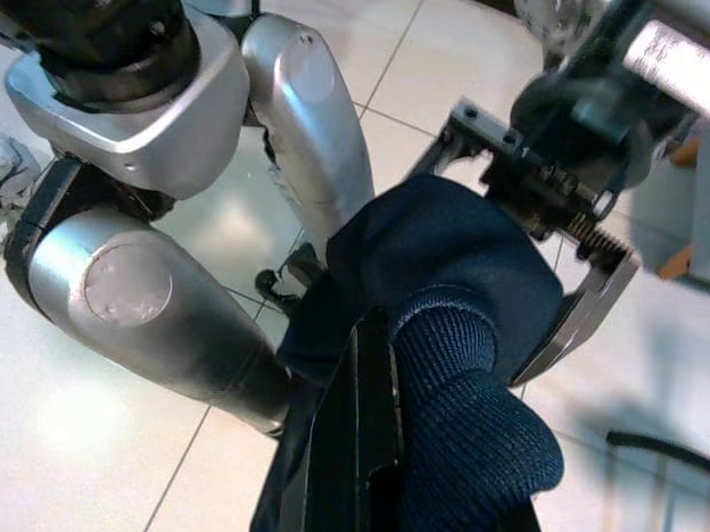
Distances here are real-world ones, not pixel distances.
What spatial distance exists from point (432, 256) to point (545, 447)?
5.7 centimetres

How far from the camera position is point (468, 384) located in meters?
0.071

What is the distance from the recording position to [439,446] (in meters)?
0.065

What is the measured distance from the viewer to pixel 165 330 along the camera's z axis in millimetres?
289

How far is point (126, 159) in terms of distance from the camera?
245 millimetres

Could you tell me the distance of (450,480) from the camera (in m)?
0.061

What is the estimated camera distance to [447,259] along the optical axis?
0.364 feet

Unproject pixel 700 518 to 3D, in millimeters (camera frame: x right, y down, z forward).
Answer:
(646, 473, 872)

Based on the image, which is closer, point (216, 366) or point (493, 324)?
point (493, 324)

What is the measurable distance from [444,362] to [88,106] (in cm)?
24.2

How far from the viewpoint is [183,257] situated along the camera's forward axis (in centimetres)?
29.8

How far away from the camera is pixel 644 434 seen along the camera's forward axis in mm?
903

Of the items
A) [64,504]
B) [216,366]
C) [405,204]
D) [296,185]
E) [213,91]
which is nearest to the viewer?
[405,204]

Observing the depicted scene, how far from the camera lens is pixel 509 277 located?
11.2cm

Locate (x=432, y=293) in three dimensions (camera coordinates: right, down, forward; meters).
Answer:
(0.014, 0.005, 0.086)

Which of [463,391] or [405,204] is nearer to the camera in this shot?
[463,391]

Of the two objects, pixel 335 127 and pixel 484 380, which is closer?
pixel 484 380

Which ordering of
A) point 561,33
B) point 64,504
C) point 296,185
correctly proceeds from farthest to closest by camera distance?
point 64,504 > point 296,185 > point 561,33

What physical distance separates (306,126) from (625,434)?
0.854 meters

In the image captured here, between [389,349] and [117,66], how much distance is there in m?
0.216

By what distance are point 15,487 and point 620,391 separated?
1.112 m

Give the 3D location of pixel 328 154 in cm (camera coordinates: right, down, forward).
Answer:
(-2.2, -9.1, 37.3)
